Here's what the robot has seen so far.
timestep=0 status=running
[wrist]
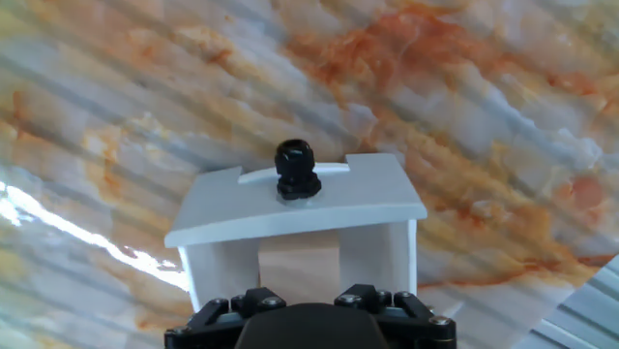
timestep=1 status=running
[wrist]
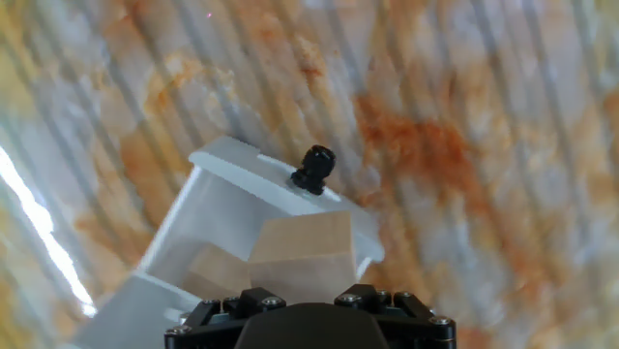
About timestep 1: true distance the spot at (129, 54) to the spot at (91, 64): 37 millimetres
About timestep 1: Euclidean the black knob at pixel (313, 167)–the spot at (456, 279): 216 millimetres
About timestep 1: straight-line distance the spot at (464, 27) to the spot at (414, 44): 45 millimetres
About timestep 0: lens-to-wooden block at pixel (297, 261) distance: 319 millimetres
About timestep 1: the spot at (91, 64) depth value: 401 millimetres
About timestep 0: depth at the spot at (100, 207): 371 millimetres
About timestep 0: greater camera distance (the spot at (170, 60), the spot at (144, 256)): The spot at (144, 256)
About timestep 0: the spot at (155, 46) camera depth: 316 millimetres
